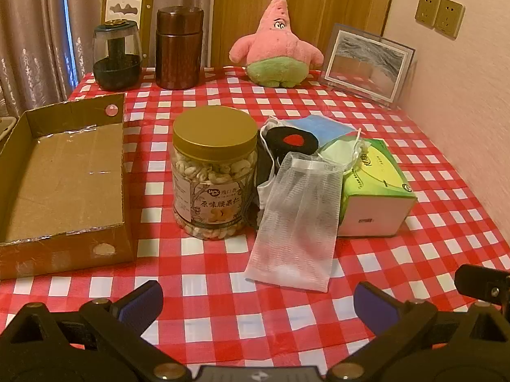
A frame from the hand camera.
If the brown canister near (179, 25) is the reference, is the nut jar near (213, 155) closer to the camera or farther away?
Closer.
Toward the brown canister in the image: is the nut jar moved up or down?
Up.
If the cardboard box near (379, 199) is the reference, is the brown canister closer to the camera or farther away?
Farther.
For the cardboard box near (379, 199) to end up horizontally centred in the image, which way sideways does it need to move?
Left.
If you start at the brown canister and move toward the cardboard box near (379, 199) in the picture, do you go down or up?
Down.
So the gripper opens to 20 cm. Is the nut jar too wide for it?
No.
State whether the nut jar lies to the right or left of the cardboard box near (379, 199) as seen in the image.
Left.
